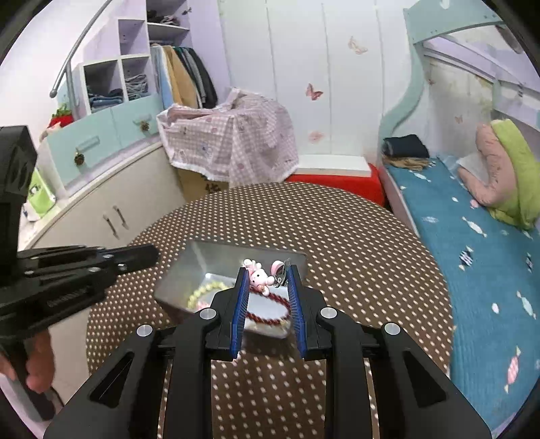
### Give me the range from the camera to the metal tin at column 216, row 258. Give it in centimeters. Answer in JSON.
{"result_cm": 26.1}

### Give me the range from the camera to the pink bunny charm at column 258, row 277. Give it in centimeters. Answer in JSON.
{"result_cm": 12.9}

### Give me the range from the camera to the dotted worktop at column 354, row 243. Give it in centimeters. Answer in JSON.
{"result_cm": 30.6}

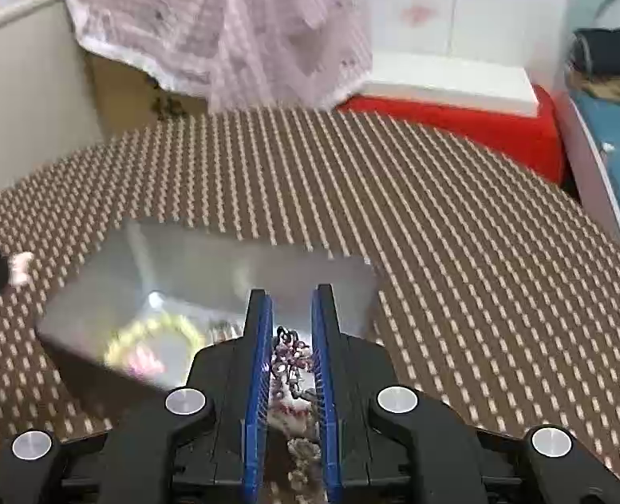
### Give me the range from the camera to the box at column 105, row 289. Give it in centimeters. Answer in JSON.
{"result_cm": 25.6}

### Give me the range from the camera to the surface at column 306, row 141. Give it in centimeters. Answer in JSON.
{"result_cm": 46.3}

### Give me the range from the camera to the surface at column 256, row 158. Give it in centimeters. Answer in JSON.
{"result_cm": 44.2}

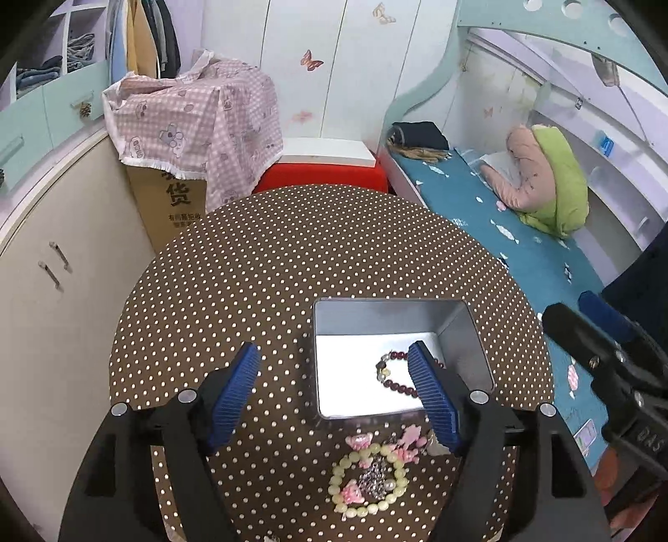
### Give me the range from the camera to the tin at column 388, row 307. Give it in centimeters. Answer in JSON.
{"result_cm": 22.1}

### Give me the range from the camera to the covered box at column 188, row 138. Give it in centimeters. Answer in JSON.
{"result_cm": 62.6}

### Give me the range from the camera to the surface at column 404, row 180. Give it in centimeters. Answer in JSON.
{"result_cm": 121.3}

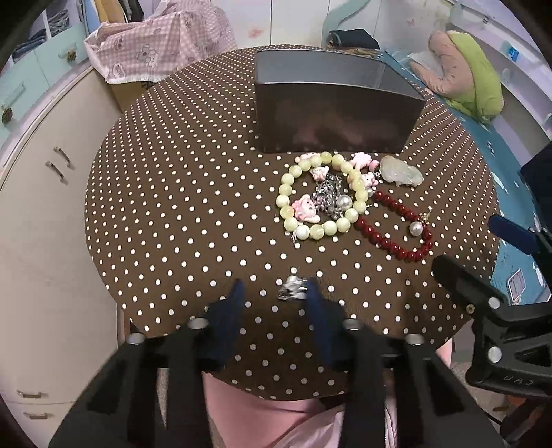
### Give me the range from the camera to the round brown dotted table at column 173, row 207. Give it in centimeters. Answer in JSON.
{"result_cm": 15.8}

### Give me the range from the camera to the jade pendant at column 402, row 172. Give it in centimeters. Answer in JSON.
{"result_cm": 16.1}

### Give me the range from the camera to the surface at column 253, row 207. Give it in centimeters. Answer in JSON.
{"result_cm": 15.5}

